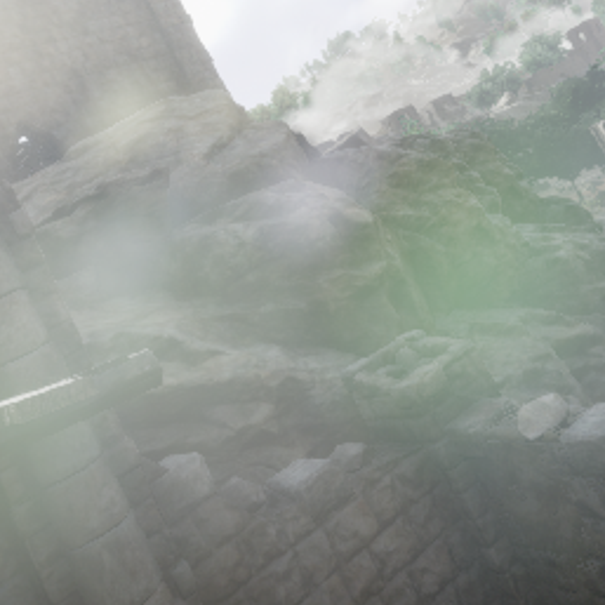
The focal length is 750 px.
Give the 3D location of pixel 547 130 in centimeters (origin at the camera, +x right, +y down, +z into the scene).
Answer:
(2500, -1834, 8005)

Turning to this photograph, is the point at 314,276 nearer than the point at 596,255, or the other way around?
the point at 314,276

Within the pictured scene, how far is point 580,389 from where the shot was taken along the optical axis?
16699 millimetres

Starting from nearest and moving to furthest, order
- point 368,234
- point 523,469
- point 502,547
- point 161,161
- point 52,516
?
1. point 52,516
2. point 523,469
3. point 502,547
4. point 368,234
5. point 161,161

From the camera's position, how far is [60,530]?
7.55 m

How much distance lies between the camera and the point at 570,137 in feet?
252

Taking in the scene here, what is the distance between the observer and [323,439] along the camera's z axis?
13.0m

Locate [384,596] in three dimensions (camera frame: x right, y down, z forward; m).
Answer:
(0.84, 3.23, 9.68)

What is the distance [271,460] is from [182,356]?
2079mm

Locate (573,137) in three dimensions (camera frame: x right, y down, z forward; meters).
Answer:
(26.39, -16.85, 76.88)

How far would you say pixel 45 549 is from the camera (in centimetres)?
758

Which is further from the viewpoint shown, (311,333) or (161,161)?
(161,161)

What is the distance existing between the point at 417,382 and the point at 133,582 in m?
4.21

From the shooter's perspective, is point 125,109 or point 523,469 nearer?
point 523,469

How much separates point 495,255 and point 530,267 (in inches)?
70.2

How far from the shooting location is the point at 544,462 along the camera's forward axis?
9195mm

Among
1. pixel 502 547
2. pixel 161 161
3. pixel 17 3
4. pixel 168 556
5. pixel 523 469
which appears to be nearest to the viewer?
pixel 168 556

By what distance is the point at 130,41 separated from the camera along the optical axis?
24551 mm

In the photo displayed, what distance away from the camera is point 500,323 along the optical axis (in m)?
17.3

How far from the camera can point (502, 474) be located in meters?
9.85

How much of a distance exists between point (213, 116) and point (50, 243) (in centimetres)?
597

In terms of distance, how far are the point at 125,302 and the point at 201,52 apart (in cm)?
1429

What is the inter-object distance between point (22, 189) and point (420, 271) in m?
10.2
